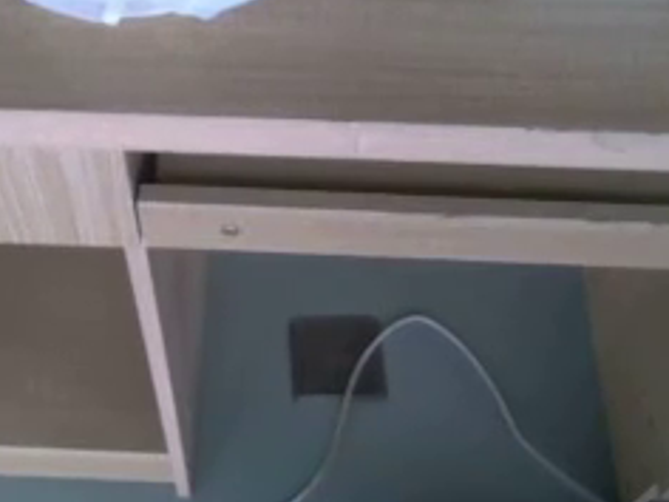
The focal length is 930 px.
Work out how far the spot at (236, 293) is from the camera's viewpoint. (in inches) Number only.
46.4
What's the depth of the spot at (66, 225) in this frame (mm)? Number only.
545
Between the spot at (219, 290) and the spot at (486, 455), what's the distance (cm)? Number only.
37.0
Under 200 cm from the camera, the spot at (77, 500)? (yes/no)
yes
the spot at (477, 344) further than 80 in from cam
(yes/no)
no
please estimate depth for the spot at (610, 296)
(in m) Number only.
1.134
